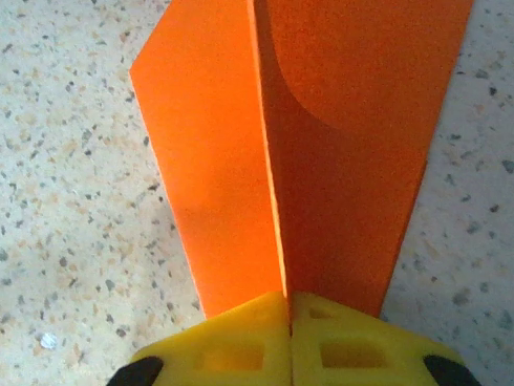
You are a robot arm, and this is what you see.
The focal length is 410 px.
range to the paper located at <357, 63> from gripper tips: 69 millimetres
